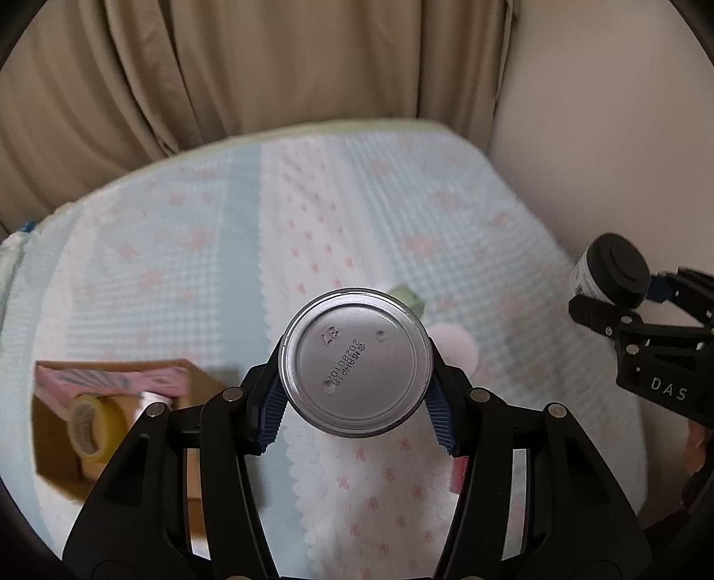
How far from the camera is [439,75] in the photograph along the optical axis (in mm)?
539

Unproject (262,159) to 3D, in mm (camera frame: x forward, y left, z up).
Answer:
(488, 189, 244)

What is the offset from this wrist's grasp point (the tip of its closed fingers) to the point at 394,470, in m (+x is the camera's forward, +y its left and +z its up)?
(0.069, -0.034, -0.135)

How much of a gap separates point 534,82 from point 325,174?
0.562 m

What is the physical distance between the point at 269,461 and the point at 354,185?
15.93 inches

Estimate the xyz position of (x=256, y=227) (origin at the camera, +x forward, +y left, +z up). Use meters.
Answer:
(0.372, 0.145, 0.077)

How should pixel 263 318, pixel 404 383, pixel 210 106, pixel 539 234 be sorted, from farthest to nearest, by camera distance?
pixel 210 106
pixel 539 234
pixel 263 318
pixel 404 383

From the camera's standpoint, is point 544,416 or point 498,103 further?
point 498,103

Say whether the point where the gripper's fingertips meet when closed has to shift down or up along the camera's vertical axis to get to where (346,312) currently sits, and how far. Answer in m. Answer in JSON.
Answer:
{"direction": "up", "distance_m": 0.023}

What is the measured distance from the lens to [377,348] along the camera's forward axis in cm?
9.4

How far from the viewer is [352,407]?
0.282 ft

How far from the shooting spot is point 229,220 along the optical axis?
382 mm

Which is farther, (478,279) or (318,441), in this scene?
(478,279)

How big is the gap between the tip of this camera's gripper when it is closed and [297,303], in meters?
0.183

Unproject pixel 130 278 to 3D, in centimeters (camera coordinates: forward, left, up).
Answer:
(31.2, 34.7, 0.3)

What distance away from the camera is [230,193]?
42.1 cm

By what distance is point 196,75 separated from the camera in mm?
434

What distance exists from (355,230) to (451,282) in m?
0.146

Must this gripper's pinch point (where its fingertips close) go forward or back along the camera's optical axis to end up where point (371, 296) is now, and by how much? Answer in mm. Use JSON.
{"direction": "back", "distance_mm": 32}

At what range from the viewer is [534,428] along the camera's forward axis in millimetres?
62

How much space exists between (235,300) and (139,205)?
377 mm

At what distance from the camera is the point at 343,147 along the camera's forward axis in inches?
20.28

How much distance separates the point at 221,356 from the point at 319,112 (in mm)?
570

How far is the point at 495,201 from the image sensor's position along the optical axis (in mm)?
428

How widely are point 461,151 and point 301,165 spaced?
1.164ft

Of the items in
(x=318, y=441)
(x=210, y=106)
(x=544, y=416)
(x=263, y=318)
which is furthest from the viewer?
(x=210, y=106)
